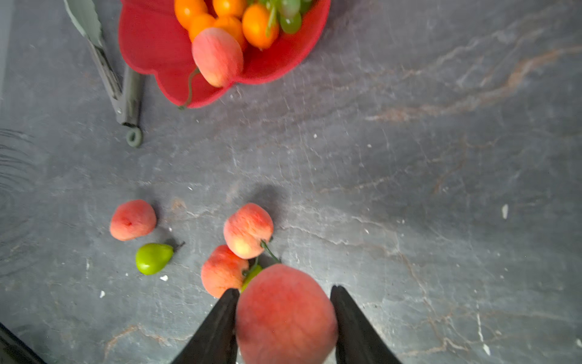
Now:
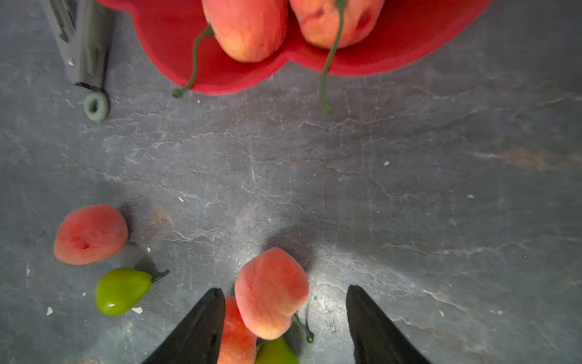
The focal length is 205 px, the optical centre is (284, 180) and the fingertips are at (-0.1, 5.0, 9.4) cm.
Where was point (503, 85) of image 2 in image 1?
[374, 74]
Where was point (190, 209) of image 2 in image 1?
[196, 194]
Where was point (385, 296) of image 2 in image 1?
[328, 227]
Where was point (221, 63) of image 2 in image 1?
[205, 91]
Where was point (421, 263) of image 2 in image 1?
[347, 197]
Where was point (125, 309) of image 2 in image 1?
[156, 270]
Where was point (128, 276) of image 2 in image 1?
[157, 245]
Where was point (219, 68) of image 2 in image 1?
[203, 93]
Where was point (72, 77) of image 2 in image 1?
[120, 120]
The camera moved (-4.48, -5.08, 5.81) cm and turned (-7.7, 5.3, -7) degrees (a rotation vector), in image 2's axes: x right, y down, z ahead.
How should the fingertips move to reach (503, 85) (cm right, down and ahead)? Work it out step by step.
Same point in image 1: (374, 74)
Lens distortion: small
Corrected for the turn = (374, 74) rotated by (7.7, -5.3, 7) degrees = (372, 53)
Parallax in x = 372 − 503 = -131 px
Pixels from centre = 372 − 284 = 88 px
Depth = (focal length × move right − pixels from centre × move ahead) / parallax = (205 × (-4.48) − 88 × 5.81) / (-131) = (-918.4 − 511.28) / (-131) = -1429.68 / (-131) = 10.9 cm
Right of the camera ≈ 11.7 cm
Down from the camera ≈ -4.8 cm
From the fingertips = (right, down, depth) − fingertips = (11.7, -4.8, 10.9) − (-0.1, 5.0, 9.4) = (11.8, -9.8, 1.5) cm
Is that point where the fingertips would close? no
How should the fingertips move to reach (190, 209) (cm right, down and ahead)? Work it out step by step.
Same point in image 1: (196, 194)
Lens distortion: small
Corrected for the turn = (196, 194) rotated by (7.7, -5.3, 7) degrees = (173, 154)
Parallax in y = 154 − 209 = -55 px
Pixels from centre = 154 − 180 = -26 px
Depth = (focal length × move down − pixels from centre × move ahead) / parallax = (205 × (-5.08) − (-26) × 5.81) / (-55) = (-1041.4 − (-151.06)) / (-55) = -890.34 / (-55) = 16.2 cm
Right of the camera ≈ -7.4 cm
Down from the camera ≈ 2.1 cm
From the fingertips = (right, down, depth) − fingertips = (-7.4, 2.1, 16.2) − (-0.1, 5.0, 9.4) = (-7.3, -2.9, 6.8) cm
Is that point where the fingertips would close? no
